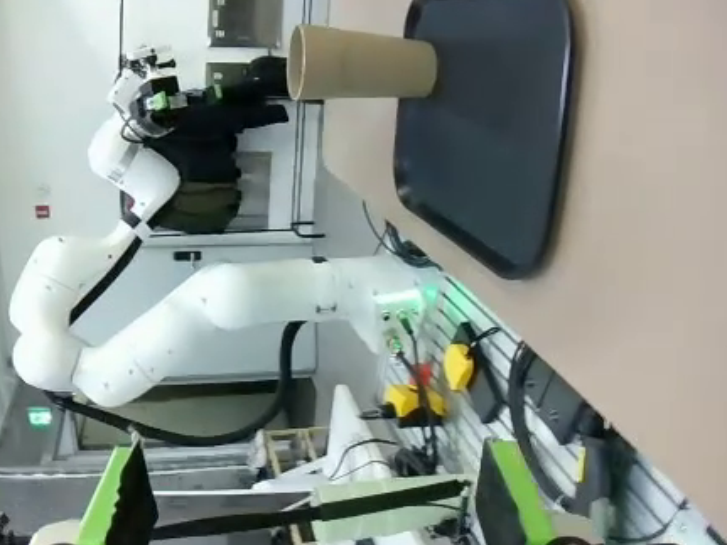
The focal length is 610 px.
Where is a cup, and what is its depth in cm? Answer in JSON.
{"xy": [334, 63], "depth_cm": 61.2}
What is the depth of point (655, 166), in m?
0.344
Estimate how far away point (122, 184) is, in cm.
108.7
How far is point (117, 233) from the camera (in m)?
1.091
